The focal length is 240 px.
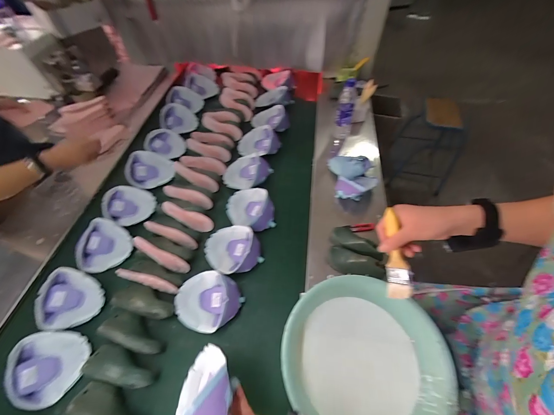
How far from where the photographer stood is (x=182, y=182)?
871 millimetres

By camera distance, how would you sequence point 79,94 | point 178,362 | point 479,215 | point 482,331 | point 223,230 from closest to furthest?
point 479,215, point 482,331, point 178,362, point 223,230, point 79,94

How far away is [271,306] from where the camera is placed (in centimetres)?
68.7

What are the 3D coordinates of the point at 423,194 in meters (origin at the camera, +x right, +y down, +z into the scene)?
(1.026, -0.094, 1.687)

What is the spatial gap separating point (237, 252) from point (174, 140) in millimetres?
588

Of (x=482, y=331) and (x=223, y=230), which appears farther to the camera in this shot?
(x=223, y=230)

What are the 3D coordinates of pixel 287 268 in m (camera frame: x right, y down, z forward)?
(0.031, 0.186, 0.737)

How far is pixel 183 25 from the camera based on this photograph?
1023 millimetres

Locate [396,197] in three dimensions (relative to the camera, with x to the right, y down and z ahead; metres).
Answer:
(0.837, -0.072, 1.687)

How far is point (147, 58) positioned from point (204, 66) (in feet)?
0.847

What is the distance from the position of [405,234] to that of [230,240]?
49.6 cm

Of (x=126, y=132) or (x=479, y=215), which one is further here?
(x=126, y=132)

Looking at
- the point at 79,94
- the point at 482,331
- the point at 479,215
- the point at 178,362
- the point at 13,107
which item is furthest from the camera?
the point at 79,94

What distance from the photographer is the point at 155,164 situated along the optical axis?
2.929 feet

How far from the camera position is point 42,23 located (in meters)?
0.923

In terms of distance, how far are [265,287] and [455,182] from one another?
1.811 meters

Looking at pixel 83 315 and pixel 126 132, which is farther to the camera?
pixel 126 132

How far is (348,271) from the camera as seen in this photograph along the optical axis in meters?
0.659

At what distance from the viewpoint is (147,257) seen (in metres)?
0.724

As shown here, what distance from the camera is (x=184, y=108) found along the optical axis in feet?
3.401

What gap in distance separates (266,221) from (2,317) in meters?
0.741

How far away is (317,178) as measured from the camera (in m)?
0.877

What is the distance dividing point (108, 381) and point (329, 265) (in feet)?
1.931
